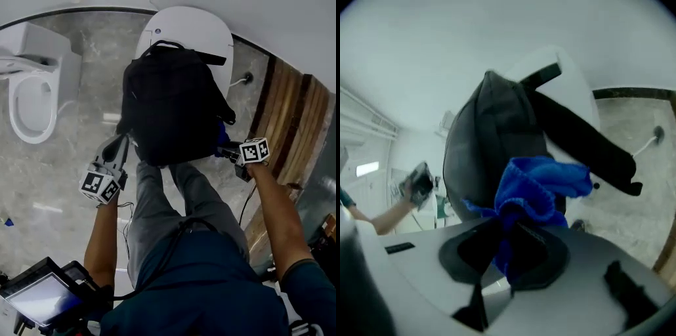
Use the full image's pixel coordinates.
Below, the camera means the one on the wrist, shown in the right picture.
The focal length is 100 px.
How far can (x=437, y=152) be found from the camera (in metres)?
3.190

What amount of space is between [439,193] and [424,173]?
4246mm

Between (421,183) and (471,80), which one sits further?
(471,80)

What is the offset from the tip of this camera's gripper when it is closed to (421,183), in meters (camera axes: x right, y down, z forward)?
(-0.309, 0.005, 0.186)

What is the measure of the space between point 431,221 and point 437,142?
3.368m

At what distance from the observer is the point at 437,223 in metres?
3.377

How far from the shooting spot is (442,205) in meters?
2.903

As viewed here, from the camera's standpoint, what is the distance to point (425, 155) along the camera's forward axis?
9.688 feet

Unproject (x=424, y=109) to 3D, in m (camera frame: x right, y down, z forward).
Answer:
(-1.282, -0.903, 1.120)

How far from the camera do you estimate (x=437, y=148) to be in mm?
3143

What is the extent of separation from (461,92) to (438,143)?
3.165 meters

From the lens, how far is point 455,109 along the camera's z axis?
1115 mm

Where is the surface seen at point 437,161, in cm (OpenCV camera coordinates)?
(-264.4, -23.6, 326.5)

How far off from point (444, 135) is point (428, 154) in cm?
318.5

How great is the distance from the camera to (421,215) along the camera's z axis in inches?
120.70

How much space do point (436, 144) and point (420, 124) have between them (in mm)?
1461

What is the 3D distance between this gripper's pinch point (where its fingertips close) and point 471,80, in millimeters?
951

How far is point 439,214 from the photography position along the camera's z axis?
106.48 inches

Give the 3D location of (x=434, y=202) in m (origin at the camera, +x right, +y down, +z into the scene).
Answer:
(-2.628, 1.246, 2.958)

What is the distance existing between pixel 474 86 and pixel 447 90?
33.3 cm

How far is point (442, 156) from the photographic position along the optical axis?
3.326m
